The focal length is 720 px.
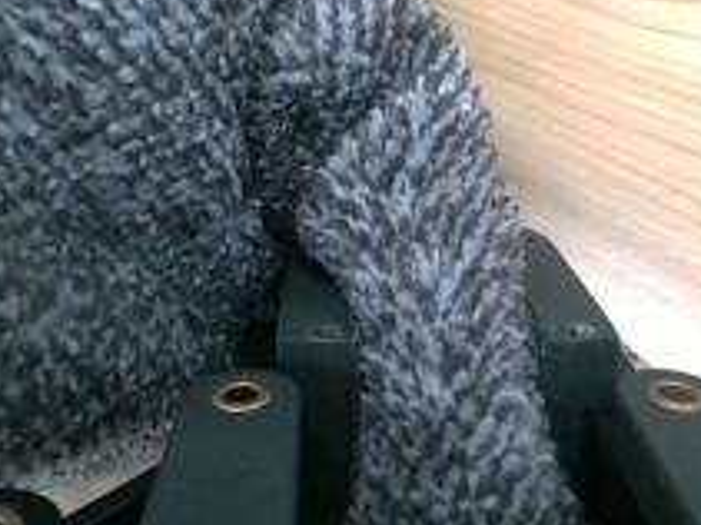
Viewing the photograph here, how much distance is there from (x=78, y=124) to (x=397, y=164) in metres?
0.037

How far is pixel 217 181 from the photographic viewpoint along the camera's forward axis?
9.1cm

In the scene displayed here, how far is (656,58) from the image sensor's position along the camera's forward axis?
0.528 ft

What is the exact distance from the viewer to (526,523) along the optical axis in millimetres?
70

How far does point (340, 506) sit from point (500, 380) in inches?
0.85

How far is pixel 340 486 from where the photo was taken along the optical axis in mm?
78

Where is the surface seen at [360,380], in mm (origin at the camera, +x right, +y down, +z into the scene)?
(1, 13, 79)

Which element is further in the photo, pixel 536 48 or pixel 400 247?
pixel 536 48

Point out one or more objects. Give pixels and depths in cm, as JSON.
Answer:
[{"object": "looped grey cloth", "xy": [71, 174], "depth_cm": 8.1}]

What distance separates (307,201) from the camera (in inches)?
3.59

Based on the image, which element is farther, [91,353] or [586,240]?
[586,240]

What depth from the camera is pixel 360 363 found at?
7.9 cm

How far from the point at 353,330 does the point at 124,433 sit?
0.034 m

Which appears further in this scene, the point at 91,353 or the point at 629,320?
the point at 629,320

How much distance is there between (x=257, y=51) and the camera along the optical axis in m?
0.088

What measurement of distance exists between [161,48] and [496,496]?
0.061 metres

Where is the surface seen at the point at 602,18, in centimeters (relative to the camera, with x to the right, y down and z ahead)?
(5.9, -5.7, 16.6)

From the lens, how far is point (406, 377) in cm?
7.6
